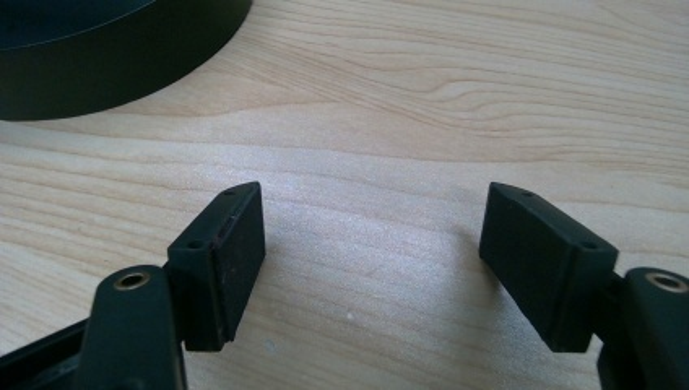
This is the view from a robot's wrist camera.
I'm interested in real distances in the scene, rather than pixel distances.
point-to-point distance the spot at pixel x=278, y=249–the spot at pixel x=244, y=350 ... 2.8 cm
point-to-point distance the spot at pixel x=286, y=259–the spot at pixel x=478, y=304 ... 5.5 cm
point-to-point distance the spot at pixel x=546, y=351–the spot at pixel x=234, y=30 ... 15.9 cm
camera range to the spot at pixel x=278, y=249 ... 10.5 cm
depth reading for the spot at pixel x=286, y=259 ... 10.3 cm
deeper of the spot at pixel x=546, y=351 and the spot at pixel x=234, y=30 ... The spot at pixel x=234, y=30
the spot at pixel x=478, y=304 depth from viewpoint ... 9.7 cm
